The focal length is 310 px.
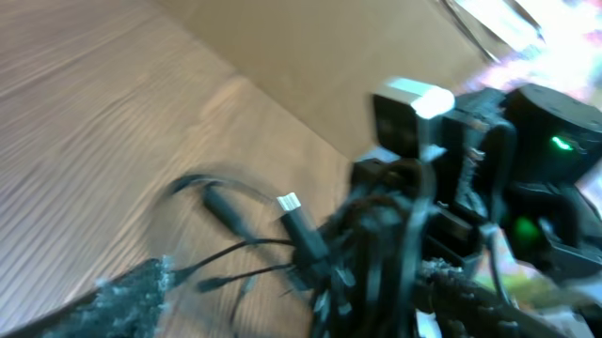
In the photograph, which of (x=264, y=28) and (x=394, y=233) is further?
(x=264, y=28)

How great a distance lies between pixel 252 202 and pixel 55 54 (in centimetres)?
39.3

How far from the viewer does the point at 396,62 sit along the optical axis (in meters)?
0.733

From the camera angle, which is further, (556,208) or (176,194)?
(176,194)

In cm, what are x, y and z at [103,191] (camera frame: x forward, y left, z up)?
(40.9, 26.7, -2.9)

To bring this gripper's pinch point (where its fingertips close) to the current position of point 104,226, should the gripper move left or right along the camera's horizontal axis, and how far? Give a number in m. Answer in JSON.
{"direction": "left", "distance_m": 0.250}

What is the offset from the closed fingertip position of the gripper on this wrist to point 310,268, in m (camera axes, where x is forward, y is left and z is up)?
(0.069, -0.006, -0.019)

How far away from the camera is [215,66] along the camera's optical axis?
0.737 meters

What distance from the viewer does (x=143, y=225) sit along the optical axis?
1.376ft

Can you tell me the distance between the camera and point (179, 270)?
41.8 cm

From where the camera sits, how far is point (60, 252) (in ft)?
1.124

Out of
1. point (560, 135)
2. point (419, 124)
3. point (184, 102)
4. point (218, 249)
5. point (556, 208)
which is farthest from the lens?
point (184, 102)

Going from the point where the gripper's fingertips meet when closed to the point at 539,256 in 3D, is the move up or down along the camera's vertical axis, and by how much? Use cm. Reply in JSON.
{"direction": "down", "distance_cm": 3.3}

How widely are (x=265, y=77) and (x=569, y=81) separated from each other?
0.727 m

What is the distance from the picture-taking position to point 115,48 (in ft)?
1.831

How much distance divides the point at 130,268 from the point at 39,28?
410mm

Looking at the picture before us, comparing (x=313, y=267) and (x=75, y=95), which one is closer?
(x=313, y=267)

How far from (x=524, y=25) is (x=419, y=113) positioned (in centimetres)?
70.2

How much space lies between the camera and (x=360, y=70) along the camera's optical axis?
75.6 cm

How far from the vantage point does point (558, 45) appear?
66.5 cm

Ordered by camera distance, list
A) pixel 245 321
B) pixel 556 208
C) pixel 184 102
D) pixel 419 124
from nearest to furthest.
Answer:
pixel 419 124
pixel 556 208
pixel 245 321
pixel 184 102

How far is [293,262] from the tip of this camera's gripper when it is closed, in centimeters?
7.5

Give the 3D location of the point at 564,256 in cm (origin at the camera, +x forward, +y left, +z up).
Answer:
(22.1, -19.2, -6.4)

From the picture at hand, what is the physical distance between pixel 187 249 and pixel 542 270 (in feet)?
1.350

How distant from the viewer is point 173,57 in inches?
25.65

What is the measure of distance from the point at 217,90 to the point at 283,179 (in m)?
0.252

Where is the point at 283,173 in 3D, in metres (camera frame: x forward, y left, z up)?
(0.688, 0.041, -0.008)
